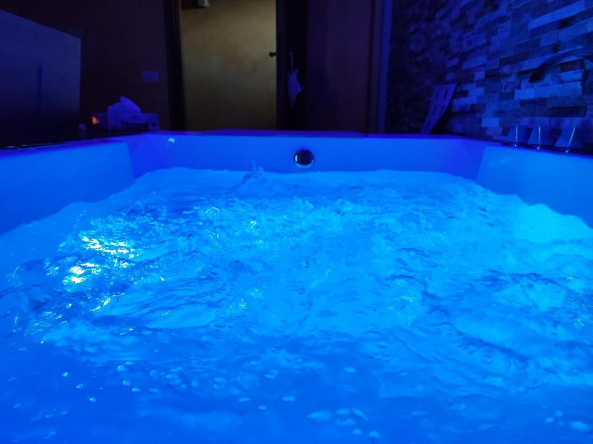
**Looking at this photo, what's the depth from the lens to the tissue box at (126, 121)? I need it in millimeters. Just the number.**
1926

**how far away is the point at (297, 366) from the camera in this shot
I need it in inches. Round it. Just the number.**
28

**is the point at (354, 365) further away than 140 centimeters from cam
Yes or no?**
no

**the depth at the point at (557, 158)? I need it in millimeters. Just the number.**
1135

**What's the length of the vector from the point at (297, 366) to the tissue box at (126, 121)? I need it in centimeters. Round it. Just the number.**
143

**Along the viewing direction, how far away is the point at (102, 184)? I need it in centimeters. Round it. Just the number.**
126

